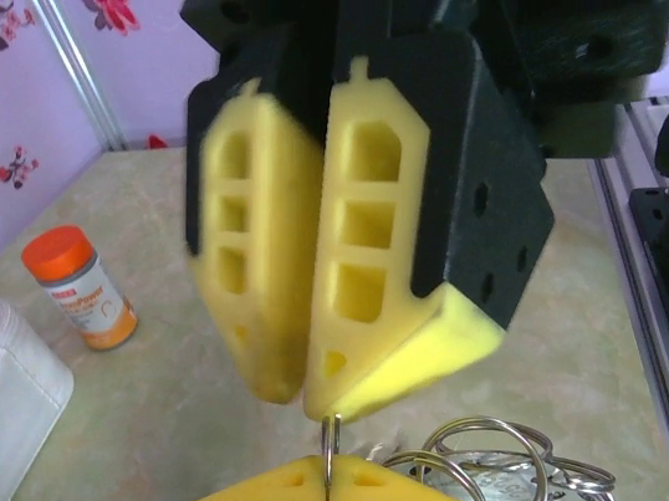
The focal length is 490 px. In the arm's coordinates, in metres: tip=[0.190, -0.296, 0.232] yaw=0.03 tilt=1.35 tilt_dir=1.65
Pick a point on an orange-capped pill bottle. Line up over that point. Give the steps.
Orange-capped pill bottle: pixel (61, 257)
Going straight down, the gripper lands at: (327, 450)
Offset right in the picture ≈ -0.239 m
Offset up in the picture ≈ 0.251 m
Picture right, in the arm's axes = (cos(yaw), sin(yaw)) = (cos(0.03), sin(0.03)) = (1.000, 0.030)
Picture up, in the arm's axes = (-sin(yaw), cos(yaw)) = (-0.030, 1.000)
Move = offset right * picture right + offset up * picture up = -0.239 * (1.000, 0.030) + 0.251 * (-0.030, 1.000) = (-0.247, 0.244) m
New position = tip + move = (0.190, -0.296) + (-0.247, 0.244) = (-0.057, -0.052) m
Length of the move = sqrt((-0.247)^2 + 0.244^2) = 0.347 m
Lined up before the move (within 0.02 m)? 0.347 >= 0.02, so no
